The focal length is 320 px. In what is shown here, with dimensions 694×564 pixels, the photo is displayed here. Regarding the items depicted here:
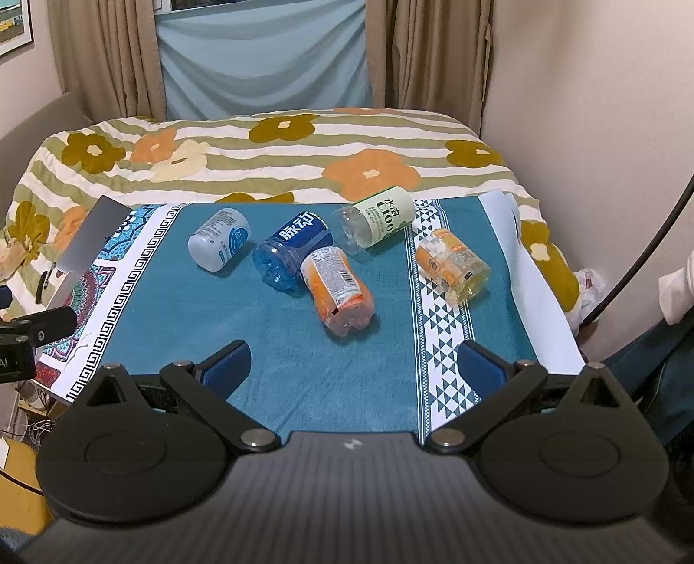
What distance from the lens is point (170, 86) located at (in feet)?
4.384

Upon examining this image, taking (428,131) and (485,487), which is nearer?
(485,487)

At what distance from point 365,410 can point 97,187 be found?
1.219 metres

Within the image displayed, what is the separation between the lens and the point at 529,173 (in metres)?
1.017

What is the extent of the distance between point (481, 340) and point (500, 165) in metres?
0.761

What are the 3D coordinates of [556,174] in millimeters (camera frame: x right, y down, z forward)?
(654, -295, 855)

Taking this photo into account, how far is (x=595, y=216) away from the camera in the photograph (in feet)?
2.263

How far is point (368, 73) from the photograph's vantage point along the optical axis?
1.337 metres

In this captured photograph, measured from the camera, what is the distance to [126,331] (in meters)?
0.340

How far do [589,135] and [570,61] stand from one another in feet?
0.803

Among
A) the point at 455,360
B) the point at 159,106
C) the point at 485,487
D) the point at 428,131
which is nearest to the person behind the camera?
the point at 485,487

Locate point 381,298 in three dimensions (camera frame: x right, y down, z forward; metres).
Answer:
(0.036, 0.038, 0.381)

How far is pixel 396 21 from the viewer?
112.8 cm

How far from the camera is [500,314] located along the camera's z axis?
357 mm

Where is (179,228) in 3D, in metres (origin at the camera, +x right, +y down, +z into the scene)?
(-0.285, -0.062, 0.481)

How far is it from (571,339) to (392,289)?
0.216 meters

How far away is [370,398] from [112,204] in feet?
2.831

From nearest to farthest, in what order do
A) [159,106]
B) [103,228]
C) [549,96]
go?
[103,228] < [549,96] < [159,106]

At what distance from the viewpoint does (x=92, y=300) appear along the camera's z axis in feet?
1.220

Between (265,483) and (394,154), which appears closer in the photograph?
(265,483)

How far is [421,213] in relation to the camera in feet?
1.619

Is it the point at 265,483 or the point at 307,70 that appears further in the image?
the point at 307,70

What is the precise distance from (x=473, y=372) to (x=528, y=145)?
3.817ft
